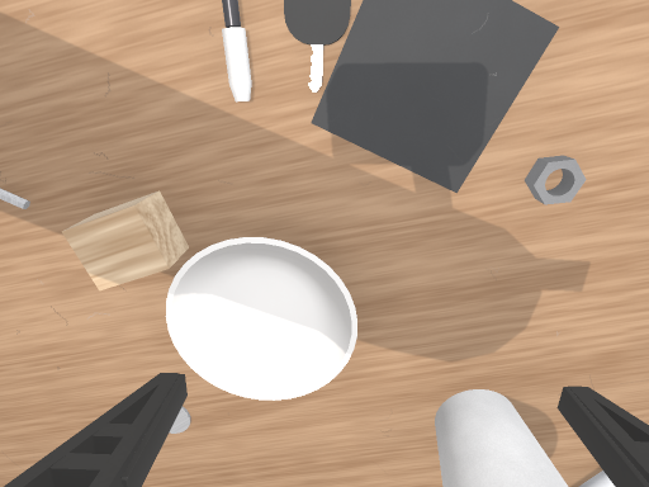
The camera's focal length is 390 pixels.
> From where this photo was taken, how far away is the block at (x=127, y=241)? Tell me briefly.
It's roughly 6.9 inches from the lens.
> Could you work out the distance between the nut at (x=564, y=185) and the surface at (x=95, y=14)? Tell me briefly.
It's about 8.6 inches.
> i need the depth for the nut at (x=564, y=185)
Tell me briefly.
Looks like 7.0 inches.
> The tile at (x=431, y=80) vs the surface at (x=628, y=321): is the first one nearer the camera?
Yes
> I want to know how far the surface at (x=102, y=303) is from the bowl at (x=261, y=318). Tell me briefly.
Best guess: 3.6 inches.
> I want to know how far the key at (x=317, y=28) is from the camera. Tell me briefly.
I'd estimate 6.2 inches.
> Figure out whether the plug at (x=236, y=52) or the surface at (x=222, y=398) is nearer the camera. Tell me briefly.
The nearer one is the plug at (x=236, y=52).
